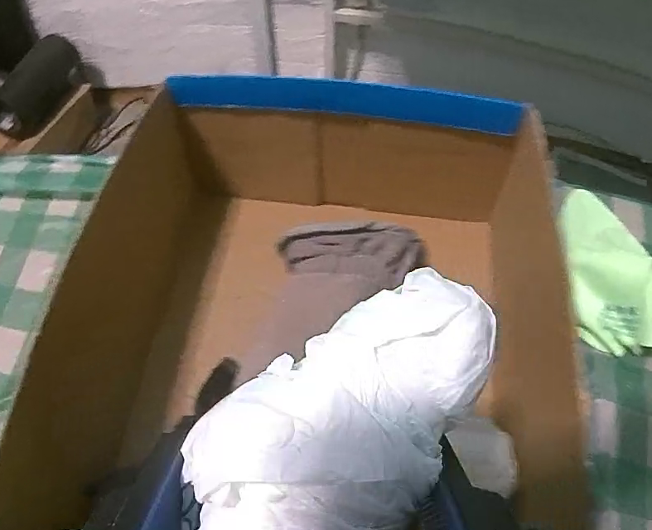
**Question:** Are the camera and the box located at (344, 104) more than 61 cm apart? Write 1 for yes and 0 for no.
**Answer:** 0

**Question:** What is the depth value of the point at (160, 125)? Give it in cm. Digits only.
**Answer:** 29.7

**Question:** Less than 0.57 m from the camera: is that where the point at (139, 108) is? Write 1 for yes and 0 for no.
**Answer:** 0

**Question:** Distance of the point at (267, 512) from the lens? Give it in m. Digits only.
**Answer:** 0.081

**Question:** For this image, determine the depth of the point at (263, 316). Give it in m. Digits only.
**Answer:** 0.328

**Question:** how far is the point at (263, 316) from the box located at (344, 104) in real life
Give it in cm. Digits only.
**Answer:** 14.4

